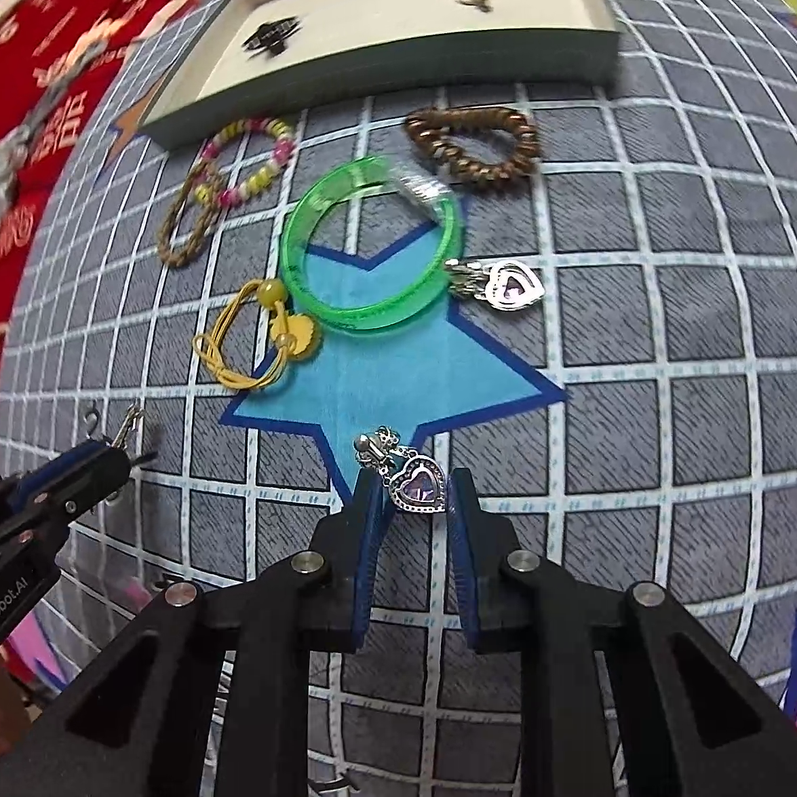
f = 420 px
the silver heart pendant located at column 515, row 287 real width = 0.8 inches
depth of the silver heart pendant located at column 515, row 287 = 5.6 inches
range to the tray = 7.6 inches
